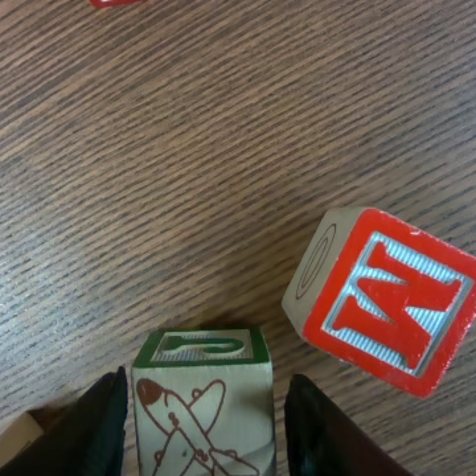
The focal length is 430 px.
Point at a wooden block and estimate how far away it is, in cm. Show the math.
Location: (202, 369)
Endpoints: (135, 404), (273, 401)
Apparent size = √((273 − 135)² + (404 − 401)²) = 138 px
Physical size ≈ 2.8 cm
Depth = focal length × physical size ÷ apparent size = 430 × 2.8 ÷ 138 = 8.7 cm
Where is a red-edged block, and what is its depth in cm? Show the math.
Location: (388, 290)
Endpoints: (351, 363), (418, 229)
Apparent size = √((418 − 351)² + (363 − 229)²) = 150 px
Physical size ≈ 3.0 cm
Depth = focal length × physical size ÷ apparent size = 430 × 3.0 ÷ 150 = 8.6 cm
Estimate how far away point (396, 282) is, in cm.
8.5
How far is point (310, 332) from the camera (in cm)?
8.6
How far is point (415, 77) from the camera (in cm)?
11.0
